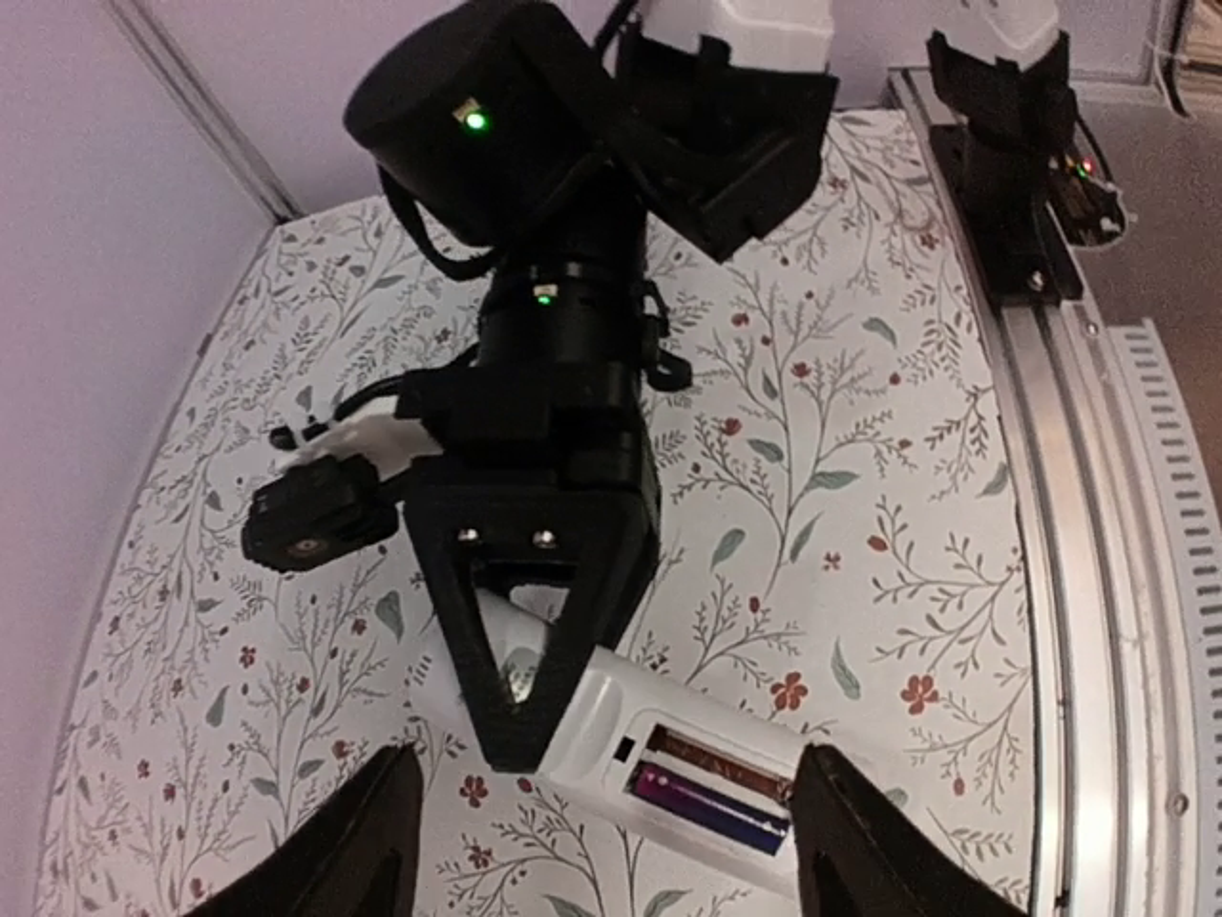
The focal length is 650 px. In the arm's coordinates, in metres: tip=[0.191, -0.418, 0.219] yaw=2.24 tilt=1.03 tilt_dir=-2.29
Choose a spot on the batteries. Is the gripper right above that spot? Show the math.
Batteries: pixel (709, 805)
Going straight down, the gripper lands at: (692, 798)
Offset right in the picture ~ 0.005 m
Offset up in the picture ~ -0.002 m
Picture right, in the arm's axes = (cos(yaw), sin(yaw)) = (cos(2.24), sin(2.24)) = (-0.620, 0.784)
Picture up, in the arm's axes = (-sin(yaw), cos(yaw)) = (-0.784, -0.620)
Move = offset right * picture right + offset up * picture up = 0.005 * (-0.620, 0.784) + (-0.002) * (-0.784, -0.620) = (-0.002, 0.005) m
Goal = tip + move = (0.191, -0.418) + (-0.002, 0.005) = (0.189, -0.413) m
Distance to move = sqrt((-0.002)**2 + 0.005**2) = 0.005 m
Lined up (within 0.02 m)? 0.005 < 0.02, so yes
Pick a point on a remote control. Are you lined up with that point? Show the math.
Remote control: pixel (615, 730)
Going straight down, the gripper lands at: (692, 798)
Offset right in the picture ~ -0.019 m
Offset up in the picture ~ 0.019 m
Picture right, in the arm's axes = (cos(yaw), sin(yaw)) = (cos(2.24), sin(2.24)) = (-0.620, 0.784)
Picture up, in the arm's axes = (-sin(yaw), cos(yaw)) = (-0.784, -0.620)
Move = offset right * picture right + offset up * picture up = -0.019 * (-0.620, 0.784) + 0.019 * (-0.784, -0.620) = (-0.003, -0.027) m
Goal = tip + move = (0.191, -0.418) + (-0.003, -0.027) = (0.188, -0.445) m
Distance to move = sqrt((-0.003)**2 + (-0.027)**2) = 0.027 m
Lined up (within 0.02 m)? 0.027 >= 0.02, so no
